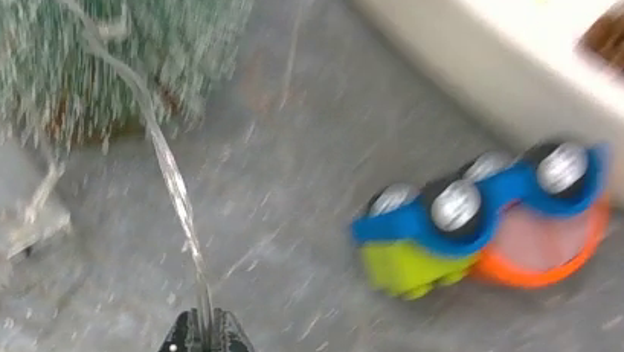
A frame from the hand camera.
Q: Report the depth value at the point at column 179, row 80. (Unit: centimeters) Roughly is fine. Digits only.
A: 27
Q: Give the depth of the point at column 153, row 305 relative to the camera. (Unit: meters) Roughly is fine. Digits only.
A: 0.27
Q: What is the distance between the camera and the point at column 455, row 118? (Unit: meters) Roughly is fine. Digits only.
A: 0.35
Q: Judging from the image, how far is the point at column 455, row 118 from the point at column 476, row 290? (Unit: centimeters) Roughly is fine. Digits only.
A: 9
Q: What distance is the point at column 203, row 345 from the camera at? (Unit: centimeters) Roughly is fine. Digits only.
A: 11
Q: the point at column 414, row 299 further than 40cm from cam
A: No.
